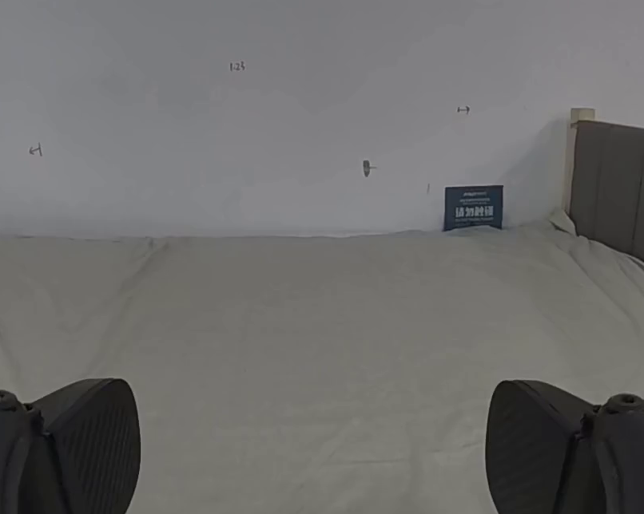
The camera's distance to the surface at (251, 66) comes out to 44 inches.
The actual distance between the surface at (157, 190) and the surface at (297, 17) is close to 24 inches.
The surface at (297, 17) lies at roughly 42 inches from the camera.
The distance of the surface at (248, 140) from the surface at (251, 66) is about 8 inches.
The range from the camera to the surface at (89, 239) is 45 inches.
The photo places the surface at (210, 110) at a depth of 45 inches.
